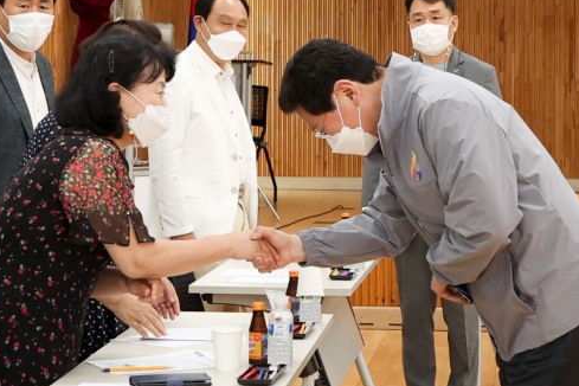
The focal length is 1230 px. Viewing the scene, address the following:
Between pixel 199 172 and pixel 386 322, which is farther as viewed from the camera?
pixel 386 322

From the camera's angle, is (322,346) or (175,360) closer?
(175,360)

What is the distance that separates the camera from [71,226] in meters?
2.58

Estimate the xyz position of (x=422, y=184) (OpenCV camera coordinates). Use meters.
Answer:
(0.29, -0.02, 2.71)

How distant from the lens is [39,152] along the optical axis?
2818 millimetres

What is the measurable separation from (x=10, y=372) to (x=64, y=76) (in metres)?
5.95

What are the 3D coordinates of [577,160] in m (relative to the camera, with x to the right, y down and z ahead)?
(3.37, -0.38, 14.49)

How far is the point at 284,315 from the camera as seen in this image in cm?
296

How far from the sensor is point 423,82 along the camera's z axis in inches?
107

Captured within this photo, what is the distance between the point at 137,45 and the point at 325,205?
9883mm

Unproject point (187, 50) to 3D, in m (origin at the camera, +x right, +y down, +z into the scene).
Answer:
(-0.41, -0.57, 4.91)

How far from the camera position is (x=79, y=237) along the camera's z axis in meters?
2.57

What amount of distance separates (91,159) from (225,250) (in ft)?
2.10

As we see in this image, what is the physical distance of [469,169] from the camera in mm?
2568

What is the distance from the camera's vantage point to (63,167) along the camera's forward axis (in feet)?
8.53

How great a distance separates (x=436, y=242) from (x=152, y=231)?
6.85 ft

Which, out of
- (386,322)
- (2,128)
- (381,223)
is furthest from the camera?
(386,322)

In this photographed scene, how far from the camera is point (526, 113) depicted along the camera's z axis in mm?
14494

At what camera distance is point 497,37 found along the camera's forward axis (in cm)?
1444

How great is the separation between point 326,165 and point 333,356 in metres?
10.2

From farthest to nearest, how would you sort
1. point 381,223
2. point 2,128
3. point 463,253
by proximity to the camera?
point 2,128 → point 381,223 → point 463,253

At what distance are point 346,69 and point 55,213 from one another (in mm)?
737
